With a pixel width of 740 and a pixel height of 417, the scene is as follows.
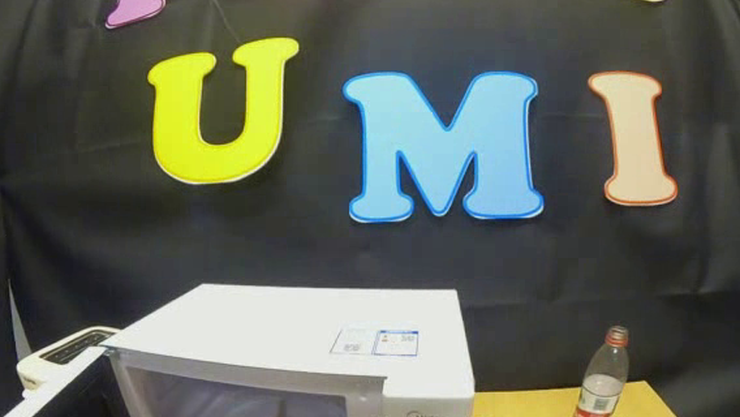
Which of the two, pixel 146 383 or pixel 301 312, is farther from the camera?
pixel 301 312

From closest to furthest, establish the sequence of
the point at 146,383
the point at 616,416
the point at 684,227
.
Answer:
the point at 146,383, the point at 616,416, the point at 684,227

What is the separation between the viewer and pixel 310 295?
1.991 feet

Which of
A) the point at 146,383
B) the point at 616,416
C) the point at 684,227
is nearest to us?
the point at 146,383

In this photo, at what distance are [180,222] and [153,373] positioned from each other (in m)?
0.393

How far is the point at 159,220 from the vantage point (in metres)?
0.751

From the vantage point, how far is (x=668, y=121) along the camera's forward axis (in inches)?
25.59

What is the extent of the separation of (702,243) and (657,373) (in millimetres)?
313

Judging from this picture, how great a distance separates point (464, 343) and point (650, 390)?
510 mm

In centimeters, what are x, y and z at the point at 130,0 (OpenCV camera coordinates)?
(-54.9, -58.5, 74.8)

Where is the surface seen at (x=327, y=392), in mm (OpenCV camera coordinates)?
(-38, 193, 349)

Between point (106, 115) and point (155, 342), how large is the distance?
613 mm

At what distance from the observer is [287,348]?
403 mm

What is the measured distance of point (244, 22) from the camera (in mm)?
731

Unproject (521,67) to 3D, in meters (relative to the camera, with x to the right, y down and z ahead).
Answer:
(0.279, -0.302, 0.693)

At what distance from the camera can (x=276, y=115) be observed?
72.9 centimetres

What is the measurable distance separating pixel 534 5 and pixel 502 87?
0.232 metres

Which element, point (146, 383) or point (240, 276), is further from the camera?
point (240, 276)

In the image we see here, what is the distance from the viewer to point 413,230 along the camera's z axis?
2.362 ft

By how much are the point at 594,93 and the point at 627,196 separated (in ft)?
0.737

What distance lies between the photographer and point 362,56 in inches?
28.57

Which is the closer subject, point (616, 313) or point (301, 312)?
point (301, 312)

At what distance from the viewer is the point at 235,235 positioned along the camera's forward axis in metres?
0.744
